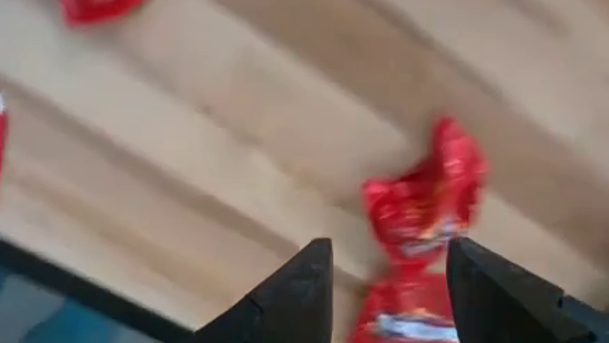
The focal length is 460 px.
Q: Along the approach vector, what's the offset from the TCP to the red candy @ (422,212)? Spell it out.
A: One hundred ten millimetres
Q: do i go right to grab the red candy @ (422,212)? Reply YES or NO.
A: YES
